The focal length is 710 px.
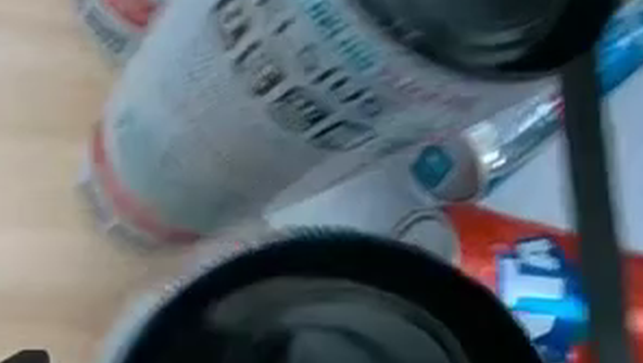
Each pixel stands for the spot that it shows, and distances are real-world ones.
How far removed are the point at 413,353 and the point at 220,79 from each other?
0.182 ft

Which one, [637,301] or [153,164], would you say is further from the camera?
[637,301]

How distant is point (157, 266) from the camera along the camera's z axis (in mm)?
225

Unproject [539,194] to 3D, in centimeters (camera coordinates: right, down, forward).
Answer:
(10.8, 0.8, 38.4)

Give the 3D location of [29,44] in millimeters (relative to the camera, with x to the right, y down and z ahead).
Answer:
(-95, -45, 222)

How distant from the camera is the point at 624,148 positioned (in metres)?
0.42

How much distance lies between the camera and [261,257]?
0.273 ft

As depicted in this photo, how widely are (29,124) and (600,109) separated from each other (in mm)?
161

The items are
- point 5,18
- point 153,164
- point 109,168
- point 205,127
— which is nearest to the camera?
point 205,127

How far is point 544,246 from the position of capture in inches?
11.41

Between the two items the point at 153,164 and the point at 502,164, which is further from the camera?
the point at 502,164

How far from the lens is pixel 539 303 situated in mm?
279

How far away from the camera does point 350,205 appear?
1.049 ft

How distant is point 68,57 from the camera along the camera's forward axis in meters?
0.23

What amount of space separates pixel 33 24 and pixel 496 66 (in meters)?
0.17

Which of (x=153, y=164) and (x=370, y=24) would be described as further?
(x=153, y=164)

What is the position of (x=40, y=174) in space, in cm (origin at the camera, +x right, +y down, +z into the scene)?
(-8.9, -0.3, 21.4)

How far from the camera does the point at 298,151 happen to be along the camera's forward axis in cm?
12.0

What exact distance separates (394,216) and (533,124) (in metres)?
0.07

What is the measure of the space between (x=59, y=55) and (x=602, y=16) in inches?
6.75

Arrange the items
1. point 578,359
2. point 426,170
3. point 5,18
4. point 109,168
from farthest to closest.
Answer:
point 426,170, point 578,359, point 5,18, point 109,168

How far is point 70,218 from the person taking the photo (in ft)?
0.71
